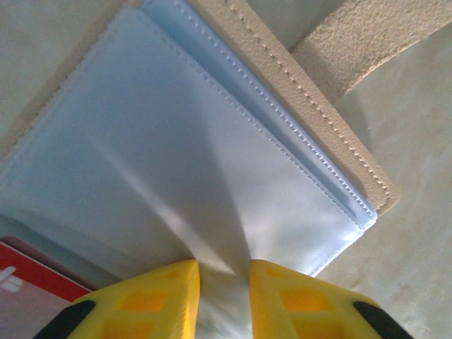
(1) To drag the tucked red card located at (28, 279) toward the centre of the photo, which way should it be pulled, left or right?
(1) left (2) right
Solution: (2) right
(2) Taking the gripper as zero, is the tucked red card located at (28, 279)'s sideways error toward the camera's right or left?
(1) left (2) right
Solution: (1) left
